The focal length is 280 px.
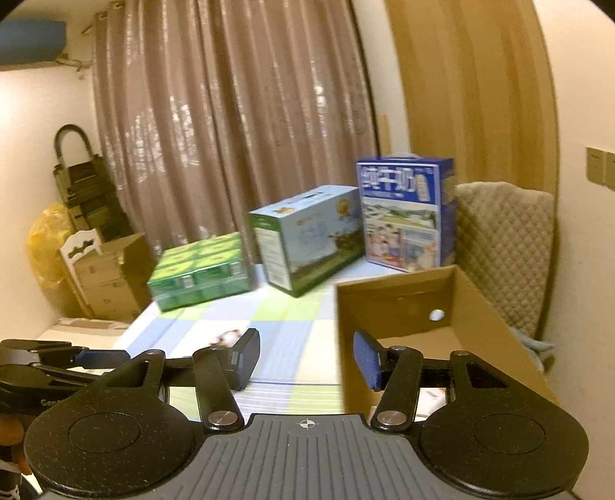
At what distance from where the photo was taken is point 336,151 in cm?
145.3

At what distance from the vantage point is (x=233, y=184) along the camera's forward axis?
61.36 inches

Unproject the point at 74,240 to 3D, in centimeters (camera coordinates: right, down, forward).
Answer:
(-135.4, -15.2, 127.7)

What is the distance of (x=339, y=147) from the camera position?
4.789 feet

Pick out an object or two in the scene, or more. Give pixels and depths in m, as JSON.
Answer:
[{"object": "open brown cardboard box", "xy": [388, 304], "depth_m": 0.474}]

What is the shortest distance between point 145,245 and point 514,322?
1.643m

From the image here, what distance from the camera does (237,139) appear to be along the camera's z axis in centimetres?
149.3

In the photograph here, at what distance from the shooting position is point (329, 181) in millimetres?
1515

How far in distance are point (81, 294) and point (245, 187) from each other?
3.794ft

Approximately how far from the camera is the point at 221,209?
1746 millimetres

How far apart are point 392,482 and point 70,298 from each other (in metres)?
1.894

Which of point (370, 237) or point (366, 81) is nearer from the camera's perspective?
point (370, 237)

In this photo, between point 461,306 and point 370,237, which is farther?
point 370,237

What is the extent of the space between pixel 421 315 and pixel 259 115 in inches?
56.77

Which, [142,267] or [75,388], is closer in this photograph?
[75,388]

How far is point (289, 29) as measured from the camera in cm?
118.8

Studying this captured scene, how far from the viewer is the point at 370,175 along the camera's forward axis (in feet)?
2.166

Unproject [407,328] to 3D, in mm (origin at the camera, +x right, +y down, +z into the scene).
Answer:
(184, 114, 494)
